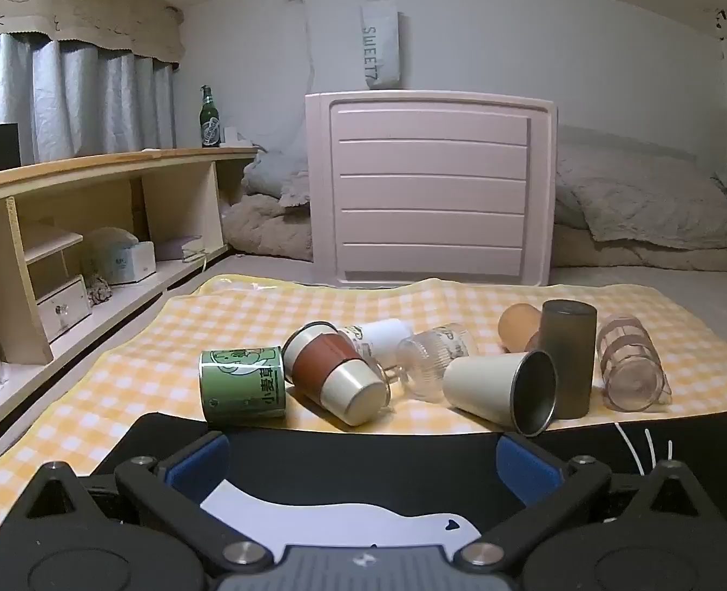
Give the pixel coordinates of the green tin.
Answer:
(243, 380)
Give a pixel on a brown-banded cup, and its distance along the optical axis in mm.
Answer:
(337, 374), 394 mm
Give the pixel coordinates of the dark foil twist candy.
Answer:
Dark foil twist candy not found
Estimate how far from the lens point (54, 194) is. Report lengths in mm.
Answer:
Approximately 671 mm
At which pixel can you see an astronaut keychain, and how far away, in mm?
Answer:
No astronaut keychain in view
Report the depth value at point (250, 33). Report lengths in mm.
Answer:
Approximately 1194 mm
